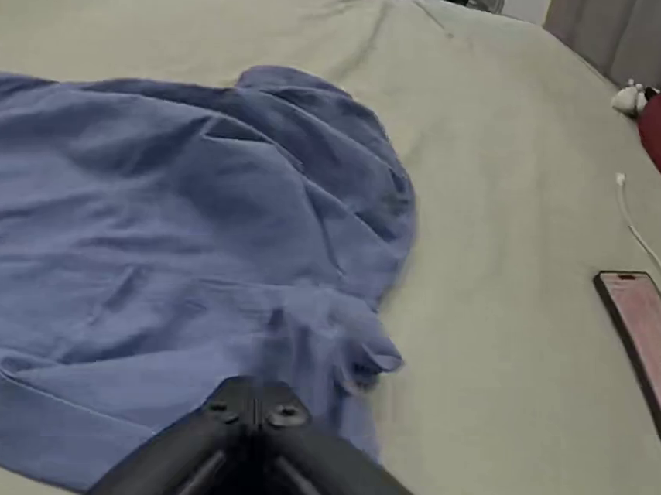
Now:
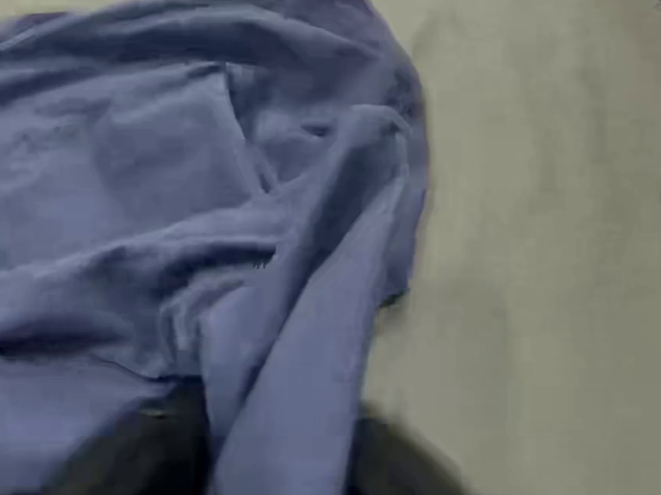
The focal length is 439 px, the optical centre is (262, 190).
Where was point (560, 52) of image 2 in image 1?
[522, 163]
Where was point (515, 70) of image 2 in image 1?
[485, 179]
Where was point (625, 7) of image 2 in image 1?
[585, 122]
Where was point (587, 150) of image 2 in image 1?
[534, 242]
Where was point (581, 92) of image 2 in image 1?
[535, 197]
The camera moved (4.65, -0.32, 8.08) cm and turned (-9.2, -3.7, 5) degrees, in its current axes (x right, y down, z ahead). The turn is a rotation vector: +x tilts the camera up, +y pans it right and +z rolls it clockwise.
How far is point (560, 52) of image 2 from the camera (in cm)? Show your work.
Match in image 1: (522, 163)
Lens distortion: too large to triangulate
Depth ≈ 27.7 cm
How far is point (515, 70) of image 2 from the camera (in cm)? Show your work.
Match in image 1: (485, 179)
Lens distortion: too large to triangulate
Depth ≈ 25.7 cm
